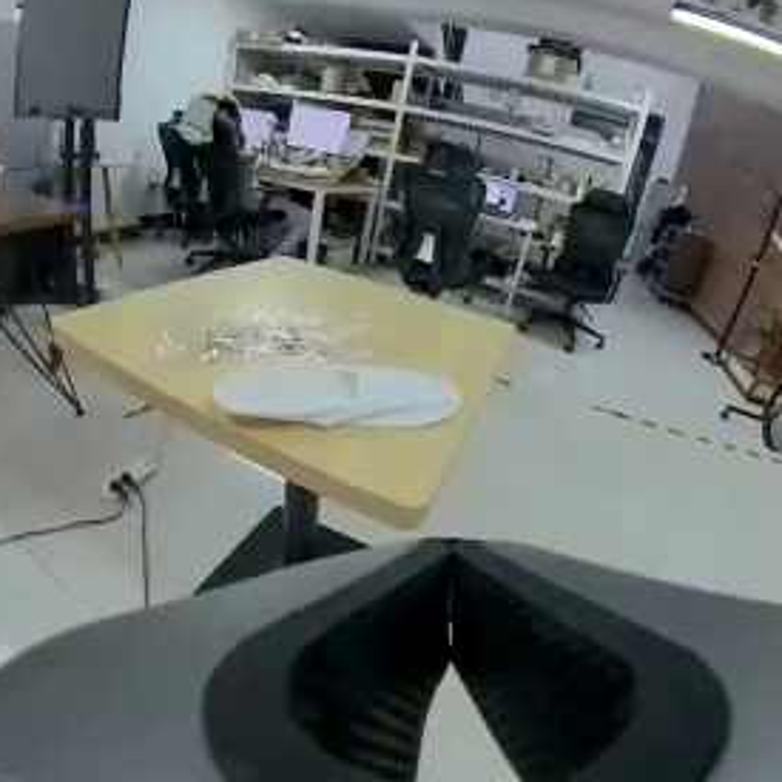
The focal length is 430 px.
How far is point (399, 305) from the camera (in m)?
0.886
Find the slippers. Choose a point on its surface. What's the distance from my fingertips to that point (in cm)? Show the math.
Where the fingertips would meet: pixel (473, 533), depth ≈ 11.0 cm
Slippers: pixel (336, 391), depth ≈ 48.7 cm
Forward = object depth − fingertip depth = 48.7 − 11.0 = 37.7 cm
Right of the fingertips ≈ -13.2 cm
Down from the fingertips ≈ 1.1 cm
Total distance = √(forward² + right² + down²) = √(37.7² + (-13.2)² + 1.1²) = 40.0 cm
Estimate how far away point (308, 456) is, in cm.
41.2
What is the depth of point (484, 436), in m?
1.790
